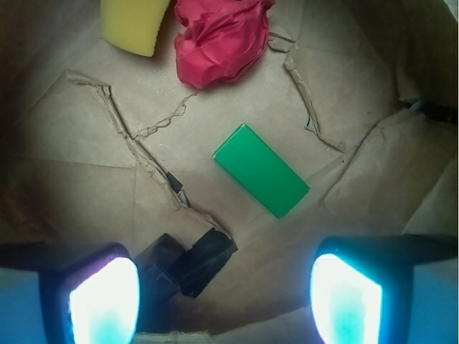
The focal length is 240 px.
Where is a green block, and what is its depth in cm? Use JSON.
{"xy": [261, 170], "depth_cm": 14.8}
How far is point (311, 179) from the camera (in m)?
0.16
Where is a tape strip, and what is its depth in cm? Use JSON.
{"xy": [209, 256], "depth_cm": 16.7}
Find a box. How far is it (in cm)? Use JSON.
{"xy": [158, 267], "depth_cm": 12.9}
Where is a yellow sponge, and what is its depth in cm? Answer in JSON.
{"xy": [136, 21], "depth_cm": 11.5}
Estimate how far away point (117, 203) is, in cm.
16.2
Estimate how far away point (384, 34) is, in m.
0.13
